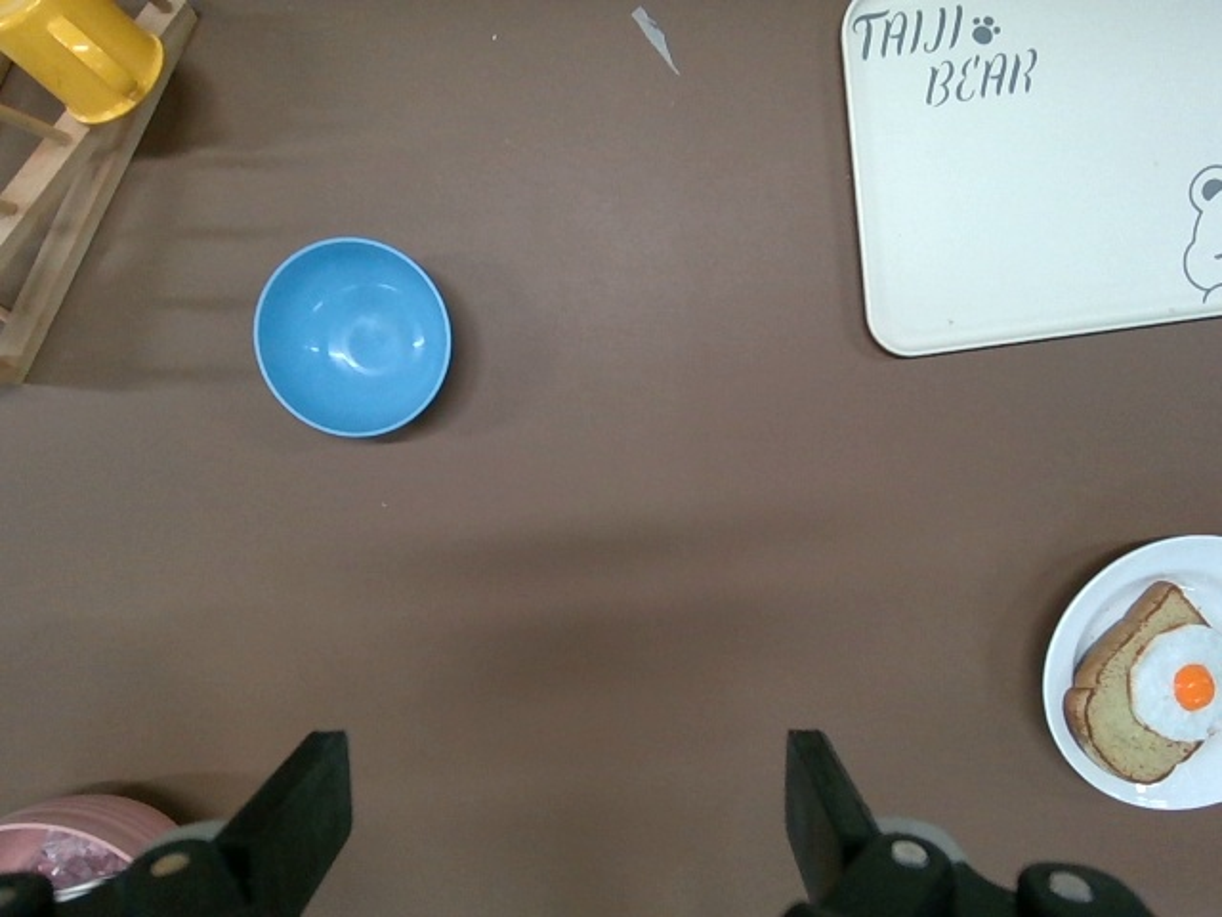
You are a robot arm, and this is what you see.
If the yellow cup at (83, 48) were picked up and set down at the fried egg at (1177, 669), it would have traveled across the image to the right.
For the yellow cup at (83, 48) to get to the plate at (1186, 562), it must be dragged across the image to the right.
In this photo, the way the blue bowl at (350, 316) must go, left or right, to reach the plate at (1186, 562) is right.
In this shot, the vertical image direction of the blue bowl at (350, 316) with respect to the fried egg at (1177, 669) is up.
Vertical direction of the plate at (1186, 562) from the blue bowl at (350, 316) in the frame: down
